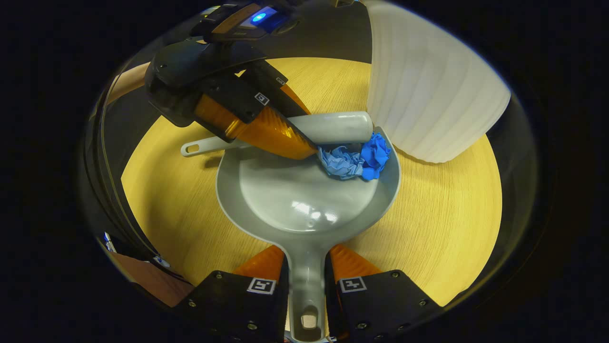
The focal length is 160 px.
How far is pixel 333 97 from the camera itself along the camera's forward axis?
0.860 feet

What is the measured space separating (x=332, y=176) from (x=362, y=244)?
0.098m

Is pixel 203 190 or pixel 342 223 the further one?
pixel 203 190

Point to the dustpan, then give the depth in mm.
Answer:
(305, 200), 168 mm

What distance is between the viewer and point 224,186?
0.529 feet

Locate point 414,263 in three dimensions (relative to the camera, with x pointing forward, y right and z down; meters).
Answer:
(0.137, 0.147, 0.112)

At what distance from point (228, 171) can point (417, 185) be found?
0.821 ft

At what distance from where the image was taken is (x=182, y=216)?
0.216 meters

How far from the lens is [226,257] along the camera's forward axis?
0.185 m

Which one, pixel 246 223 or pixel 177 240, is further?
pixel 177 240

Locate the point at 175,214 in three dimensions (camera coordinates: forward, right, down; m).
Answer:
(0.220, -0.235, 0.060)

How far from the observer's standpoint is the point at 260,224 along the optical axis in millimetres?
158

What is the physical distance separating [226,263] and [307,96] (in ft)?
1.202

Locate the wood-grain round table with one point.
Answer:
(442, 228)

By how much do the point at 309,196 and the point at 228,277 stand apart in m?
0.122

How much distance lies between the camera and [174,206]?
0.226 m

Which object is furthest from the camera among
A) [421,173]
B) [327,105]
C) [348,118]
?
[327,105]

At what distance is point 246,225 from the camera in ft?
0.460

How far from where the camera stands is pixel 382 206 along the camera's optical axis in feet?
0.436
